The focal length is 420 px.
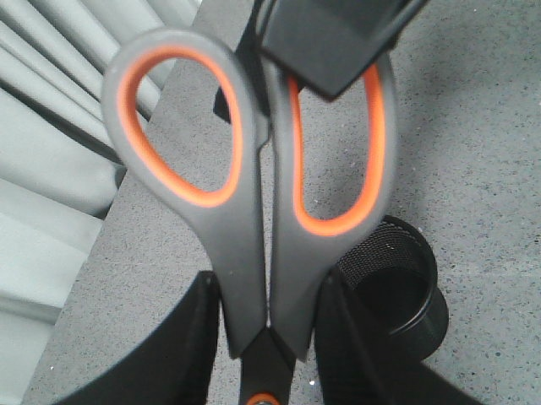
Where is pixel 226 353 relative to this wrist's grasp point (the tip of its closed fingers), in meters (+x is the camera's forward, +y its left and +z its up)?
(0.291, 0.043, -0.130)

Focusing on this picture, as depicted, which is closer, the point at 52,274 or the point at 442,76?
the point at 442,76

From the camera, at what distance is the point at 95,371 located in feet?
1.49

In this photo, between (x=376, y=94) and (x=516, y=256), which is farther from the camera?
(x=516, y=256)

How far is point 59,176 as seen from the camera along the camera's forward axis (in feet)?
1.90

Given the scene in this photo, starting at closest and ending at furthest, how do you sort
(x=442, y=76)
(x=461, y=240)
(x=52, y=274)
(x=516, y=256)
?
(x=516, y=256) → (x=461, y=240) → (x=442, y=76) → (x=52, y=274)

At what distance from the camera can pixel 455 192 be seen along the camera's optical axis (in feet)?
1.31

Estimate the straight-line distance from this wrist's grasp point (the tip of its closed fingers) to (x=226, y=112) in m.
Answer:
0.06

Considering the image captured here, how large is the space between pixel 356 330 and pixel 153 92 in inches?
27.43

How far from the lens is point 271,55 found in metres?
0.09

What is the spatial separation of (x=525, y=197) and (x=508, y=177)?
0.03m

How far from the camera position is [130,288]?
1.638 feet

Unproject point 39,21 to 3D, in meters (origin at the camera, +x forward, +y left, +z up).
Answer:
(0.538, 0.297, 0.211)

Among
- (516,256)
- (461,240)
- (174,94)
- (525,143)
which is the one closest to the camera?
(516,256)

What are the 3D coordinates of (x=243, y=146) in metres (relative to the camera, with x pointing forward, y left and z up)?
(0.108, 0.007, 0.010)

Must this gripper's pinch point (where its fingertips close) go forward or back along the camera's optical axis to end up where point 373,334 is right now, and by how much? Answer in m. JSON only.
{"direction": "back", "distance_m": 0.033}

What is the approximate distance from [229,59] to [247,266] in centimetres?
5.4

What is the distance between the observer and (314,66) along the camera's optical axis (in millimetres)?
92

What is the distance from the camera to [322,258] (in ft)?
0.37

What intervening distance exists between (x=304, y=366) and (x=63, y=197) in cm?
40.9

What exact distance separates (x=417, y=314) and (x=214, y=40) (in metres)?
0.22

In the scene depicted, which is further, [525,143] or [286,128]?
[525,143]

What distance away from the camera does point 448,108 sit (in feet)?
1.49

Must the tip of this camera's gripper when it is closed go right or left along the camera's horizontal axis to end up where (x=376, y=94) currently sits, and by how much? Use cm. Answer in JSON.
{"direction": "right", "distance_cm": 2.8}

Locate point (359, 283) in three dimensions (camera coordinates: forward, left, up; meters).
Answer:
(0.378, -0.080, -0.089)

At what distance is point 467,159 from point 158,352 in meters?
0.40

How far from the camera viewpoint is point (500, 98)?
434 mm
